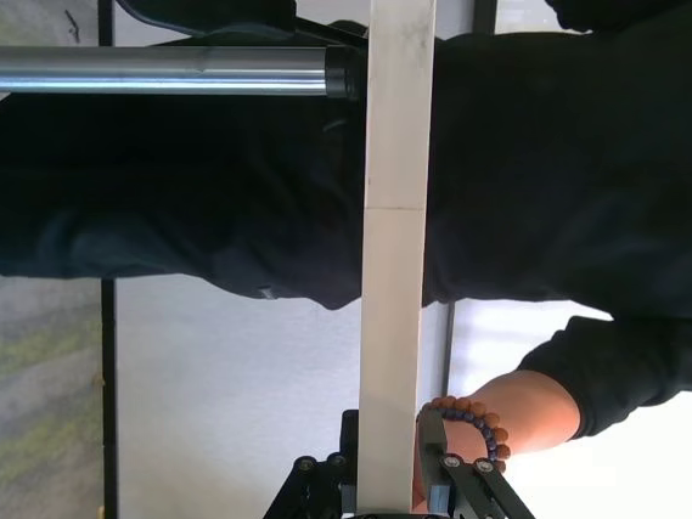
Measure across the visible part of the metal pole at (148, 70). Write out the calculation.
Actual span ≈ 2.7 cm
Endpoints: (148, 47), (148, 92)
Span in the image = 92 - 47 = 45 px
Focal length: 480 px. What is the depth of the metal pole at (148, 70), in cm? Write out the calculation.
Depth = focal length * actual span / span in the image = 480 * 2.7 / 45 = 28.8 cm
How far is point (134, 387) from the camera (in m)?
1.431
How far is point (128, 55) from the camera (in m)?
0.301
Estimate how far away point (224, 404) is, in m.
1.398
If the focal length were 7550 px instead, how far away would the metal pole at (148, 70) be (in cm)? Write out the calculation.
Depth = focal length * actual span / span in the image = 7550 * 2.7 / 45 = 453.0 cm
